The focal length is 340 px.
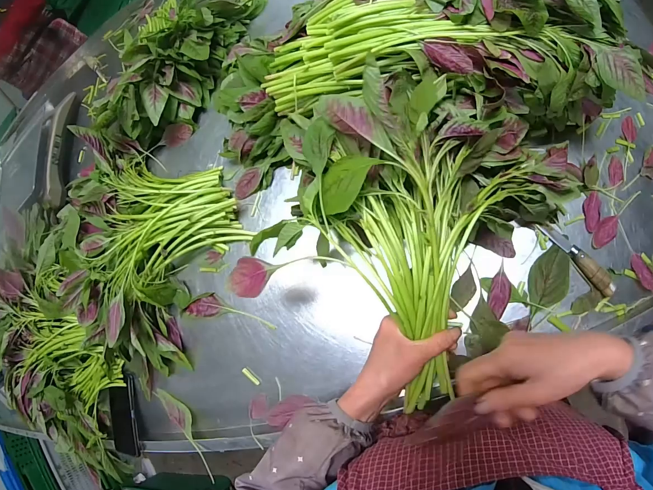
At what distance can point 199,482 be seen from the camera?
3.906ft

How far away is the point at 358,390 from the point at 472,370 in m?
0.121

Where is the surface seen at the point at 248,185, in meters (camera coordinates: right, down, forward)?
(-0.122, -0.091, 0.514)

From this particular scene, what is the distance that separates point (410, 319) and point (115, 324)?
1.371 ft

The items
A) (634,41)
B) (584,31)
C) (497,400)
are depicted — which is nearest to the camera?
(497,400)

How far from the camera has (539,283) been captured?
1.301ft

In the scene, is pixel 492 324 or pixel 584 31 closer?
pixel 584 31

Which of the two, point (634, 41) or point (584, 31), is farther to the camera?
point (634, 41)

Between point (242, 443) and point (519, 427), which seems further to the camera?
point (242, 443)

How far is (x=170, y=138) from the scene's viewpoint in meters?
0.576

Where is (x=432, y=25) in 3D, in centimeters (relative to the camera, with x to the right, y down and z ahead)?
(10.8, -24.8, 31.1)

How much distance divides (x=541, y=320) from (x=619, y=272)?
5.94 inches

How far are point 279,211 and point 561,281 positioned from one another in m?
0.419

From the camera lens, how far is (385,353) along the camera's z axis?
0.316m

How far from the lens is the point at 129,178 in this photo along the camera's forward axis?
555mm

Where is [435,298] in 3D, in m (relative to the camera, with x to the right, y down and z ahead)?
(0.105, 0.052, 0.318)

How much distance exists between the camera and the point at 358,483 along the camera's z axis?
0.736 ft

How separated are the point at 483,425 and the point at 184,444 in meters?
0.486

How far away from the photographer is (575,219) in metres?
0.397

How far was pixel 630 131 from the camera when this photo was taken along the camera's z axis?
1.228ft

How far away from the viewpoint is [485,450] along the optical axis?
7.93 inches

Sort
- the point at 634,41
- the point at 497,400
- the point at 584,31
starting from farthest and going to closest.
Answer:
1. the point at 634,41
2. the point at 584,31
3. the point at 497,400

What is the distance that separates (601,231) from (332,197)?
1.288 ft
